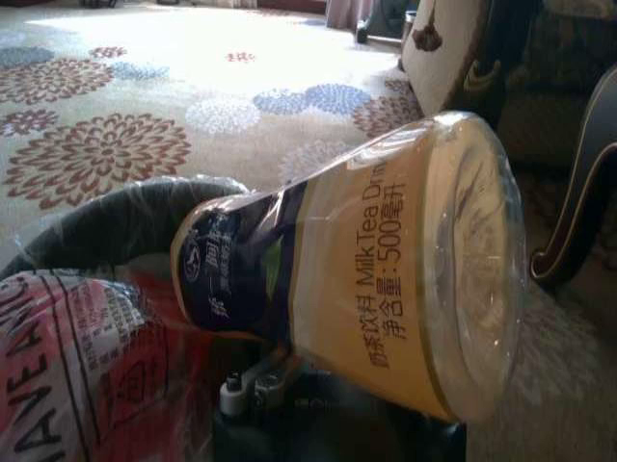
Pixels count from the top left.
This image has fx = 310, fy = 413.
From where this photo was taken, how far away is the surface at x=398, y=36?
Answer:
2.571 metres
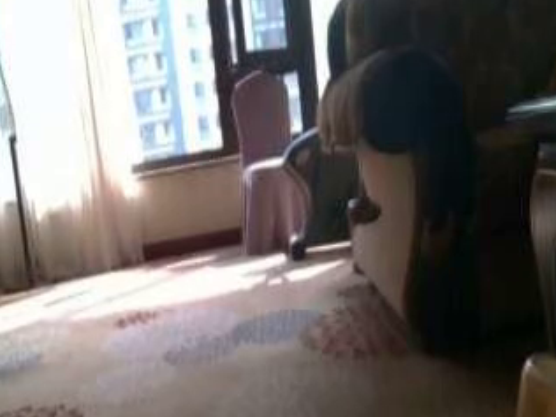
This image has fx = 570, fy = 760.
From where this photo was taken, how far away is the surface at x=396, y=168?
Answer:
1.726 metres
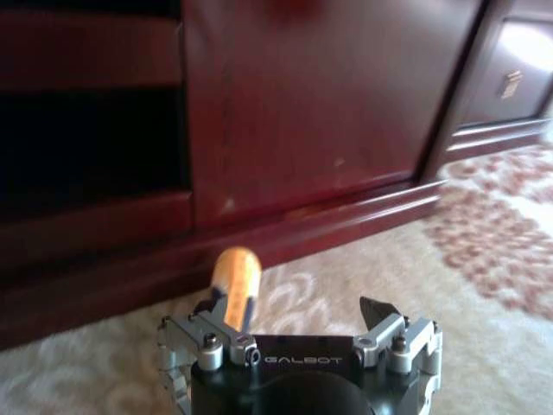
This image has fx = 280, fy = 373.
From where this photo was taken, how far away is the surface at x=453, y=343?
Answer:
0.399 metres
